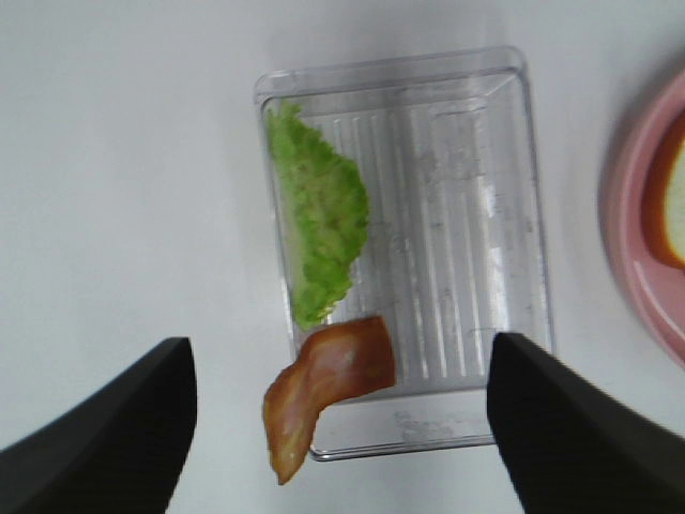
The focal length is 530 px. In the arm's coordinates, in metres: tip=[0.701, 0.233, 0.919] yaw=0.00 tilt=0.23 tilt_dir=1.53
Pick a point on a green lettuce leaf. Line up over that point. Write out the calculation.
Green lettuce leaf: pixel (322, 187)
Spot straight below the gripper: (331, 250)
Offset right in the image: about -0.006 m
Offset up in the image: about 0.034 m
Image right, in the arm's axes = (cos(yaw), sin(yaw)) = (cos(0.00), sin(0.00)) = (1.000, 0.000)
Image up, in the arm's axes = (-sin(yaw), cos(yaw)) = (0.000, 1.000)
Move = offset right * image right + offset up * image up = -0.006 * (1.000, 0.000) + 0.034 * (0.000, 1.000) = (-0.006, 0.034) m
Target = tip + move = (0.701, 0.233) + (-0.006, 0.034) = (0.695, 0.267) m
Distance to move = sqrt((-0.006)^2 + 0.034^2) = 0.035 m
Lined up already (within 0.02 m)? 0.035 >= 0.02, so no
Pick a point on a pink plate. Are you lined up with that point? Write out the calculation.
Pink plate: pixel (653, 284)
Spot straight below the gripper: (331, 250)
Offset right in the image: about 0.186 m
Offset up in the image: about -0.018 m
Image right, in the arm's axes = (cos(yaw), sin(yaw)) = (cos(0.00), sin(0.00)) = (1.000, 0.000)
Image up, in the arm's axes = (-sin(yaw), cos(yaw)) = (0.000, 1.000)
Move = offset right * image right + offset up * image up = 0.186 * (1.000, 0.000) + (-0.018) * (0.000, 1.000) = (0.186, -0.018) m
Target = tip + move = (0.701, 0.233) + (0.186, -0.018) = (0.887, 0.215) m
Distance to move = sqrt(0.186^2 + (-0.018)^2) = 0.187 m
Lined up (within 0.02 m)? 0.187 >= 0.02, so no
